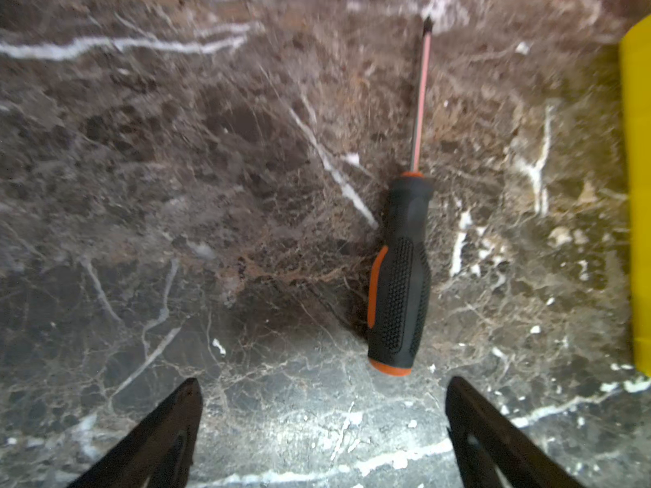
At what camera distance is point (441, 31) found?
179mm

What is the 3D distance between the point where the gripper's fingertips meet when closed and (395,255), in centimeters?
7.3

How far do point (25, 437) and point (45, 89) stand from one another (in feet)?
0.55

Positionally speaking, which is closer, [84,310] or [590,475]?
[84,310]

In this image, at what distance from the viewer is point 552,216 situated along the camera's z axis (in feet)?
0.59

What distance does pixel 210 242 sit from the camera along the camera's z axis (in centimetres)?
15.2

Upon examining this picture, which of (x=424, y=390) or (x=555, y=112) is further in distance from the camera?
(x=555, y=112)

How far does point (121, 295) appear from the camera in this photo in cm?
14.5

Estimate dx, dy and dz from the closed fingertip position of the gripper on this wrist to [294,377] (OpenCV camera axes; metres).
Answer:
(-0.016, 0.021, 0.058)

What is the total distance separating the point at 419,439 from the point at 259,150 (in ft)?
0.60

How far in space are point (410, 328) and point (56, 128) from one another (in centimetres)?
21.0

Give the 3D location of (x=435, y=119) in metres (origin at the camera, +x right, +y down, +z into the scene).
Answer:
(0.071, -0.075, 0.175)

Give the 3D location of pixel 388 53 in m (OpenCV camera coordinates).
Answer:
(0.040, -0.114, 0.173)

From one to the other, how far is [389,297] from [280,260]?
2.48 inches

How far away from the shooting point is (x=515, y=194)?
0.585 ft

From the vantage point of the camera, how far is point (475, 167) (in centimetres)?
17.6

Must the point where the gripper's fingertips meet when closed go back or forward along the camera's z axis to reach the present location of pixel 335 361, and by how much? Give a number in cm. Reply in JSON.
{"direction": "forward", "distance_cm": 6.2}

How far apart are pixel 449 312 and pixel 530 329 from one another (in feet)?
0.18

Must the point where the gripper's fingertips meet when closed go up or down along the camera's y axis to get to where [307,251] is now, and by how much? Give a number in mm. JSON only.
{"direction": "up", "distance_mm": 45}

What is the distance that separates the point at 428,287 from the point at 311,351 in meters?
0.07

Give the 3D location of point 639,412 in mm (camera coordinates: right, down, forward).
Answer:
(202, 101, 179)

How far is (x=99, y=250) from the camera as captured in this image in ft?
0.48

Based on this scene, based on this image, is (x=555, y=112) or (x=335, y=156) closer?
(x=335, y=156)

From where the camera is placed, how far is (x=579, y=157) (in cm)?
18.6

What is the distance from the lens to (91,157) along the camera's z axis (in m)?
0.15
